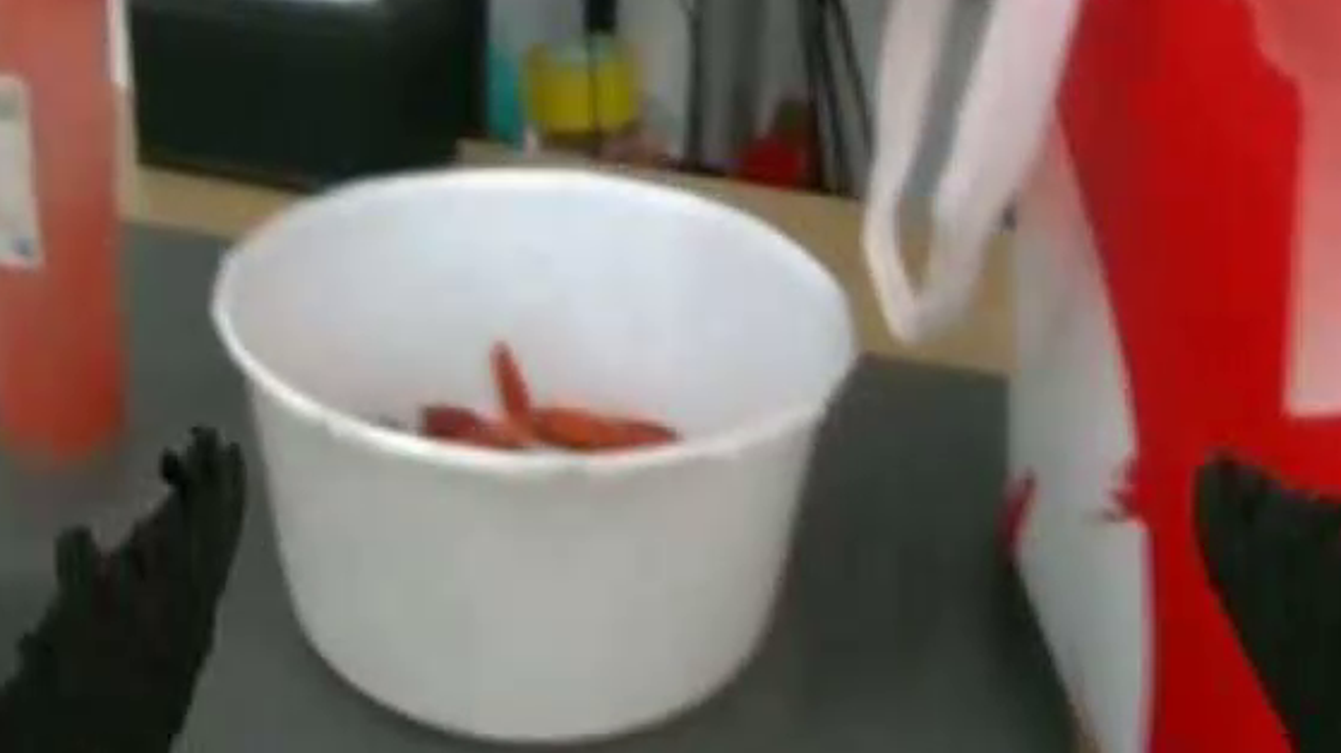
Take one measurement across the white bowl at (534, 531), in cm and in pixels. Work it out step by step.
Actual size ≈ 22.4 cm
Opposite edges: (534, 171), (534, 739)
Size in pixels = 739 - 171 = 568 px
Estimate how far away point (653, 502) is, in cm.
34.5
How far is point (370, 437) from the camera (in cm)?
33.6
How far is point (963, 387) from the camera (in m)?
0.623
